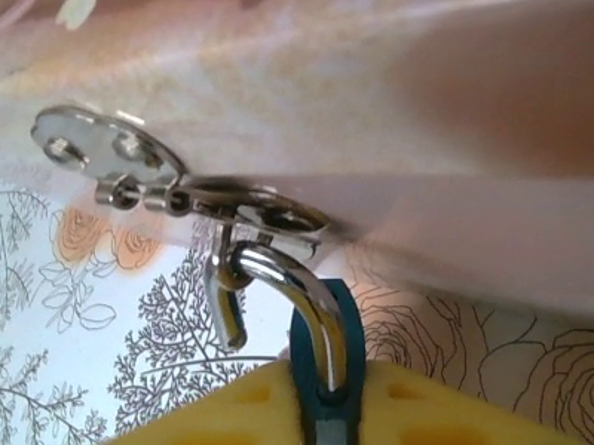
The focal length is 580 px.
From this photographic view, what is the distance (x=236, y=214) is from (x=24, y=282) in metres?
0.190

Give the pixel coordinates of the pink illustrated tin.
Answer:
(438, 9)

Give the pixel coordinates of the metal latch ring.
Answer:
(251, 214)

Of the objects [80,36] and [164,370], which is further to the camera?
[164,370]

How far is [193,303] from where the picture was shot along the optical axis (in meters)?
0.163

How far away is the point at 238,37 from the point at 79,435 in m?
0.166

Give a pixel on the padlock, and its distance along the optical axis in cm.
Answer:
(346, 318), 8.9 cm

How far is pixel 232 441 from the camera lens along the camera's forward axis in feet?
0.244

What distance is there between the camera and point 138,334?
174 mm

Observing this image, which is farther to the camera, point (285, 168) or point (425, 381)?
point (425, 381)

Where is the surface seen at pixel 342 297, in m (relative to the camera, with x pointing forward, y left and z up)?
(0.089, -0.007, -0.011)

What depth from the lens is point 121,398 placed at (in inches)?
6.63

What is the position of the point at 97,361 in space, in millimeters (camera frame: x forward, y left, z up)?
(183, 61, -42)

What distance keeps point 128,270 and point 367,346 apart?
98 millimetres

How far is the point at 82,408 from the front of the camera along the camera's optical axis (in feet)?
0.586

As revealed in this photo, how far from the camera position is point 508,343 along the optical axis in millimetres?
103

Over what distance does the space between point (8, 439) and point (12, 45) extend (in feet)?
0.572

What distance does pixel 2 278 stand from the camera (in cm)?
25.2

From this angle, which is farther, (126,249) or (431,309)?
(126,249)

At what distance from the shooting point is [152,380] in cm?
16.3
